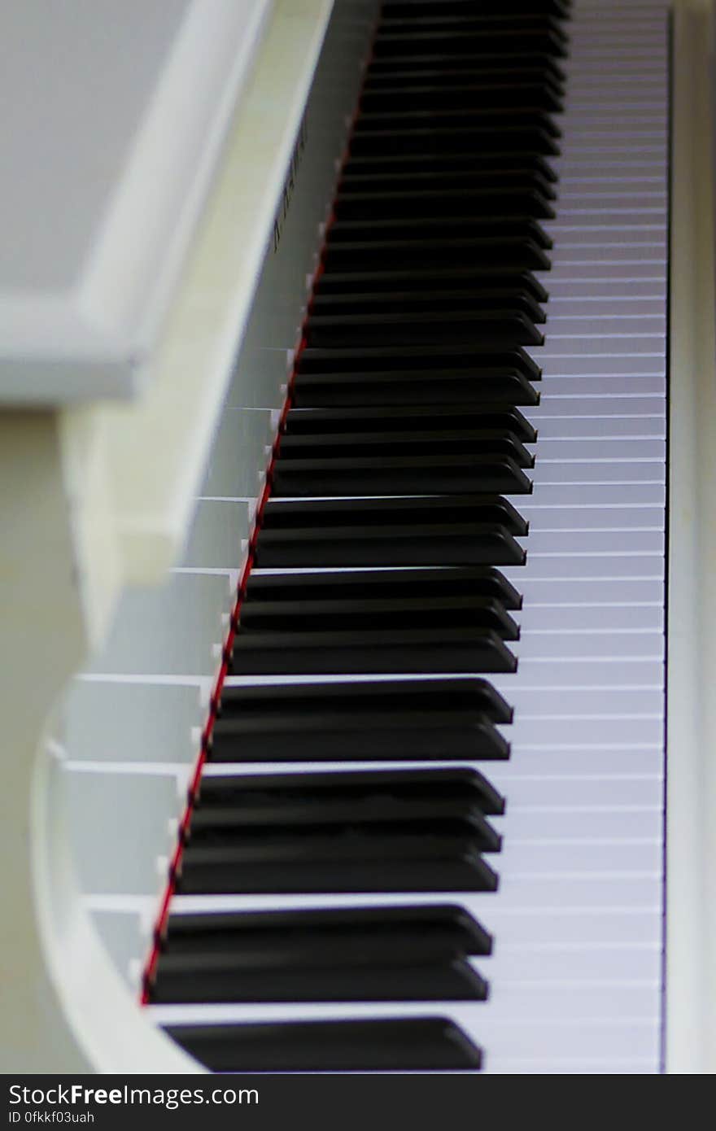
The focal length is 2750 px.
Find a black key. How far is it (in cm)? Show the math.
Pixel: (321, 956)
Endpoints: (162, 959), (487, 953)
Apparent size = √((487 − 162)² + (959 − 953)²) = 325 px
Real size ≈ 9.3 cm
Depth = focal length × real size ÷ apparent size = 2750 × 9.3 ÷ 325 = 78.7 cm
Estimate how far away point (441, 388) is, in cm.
102.9
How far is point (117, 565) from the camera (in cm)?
65.2
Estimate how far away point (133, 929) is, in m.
0.77
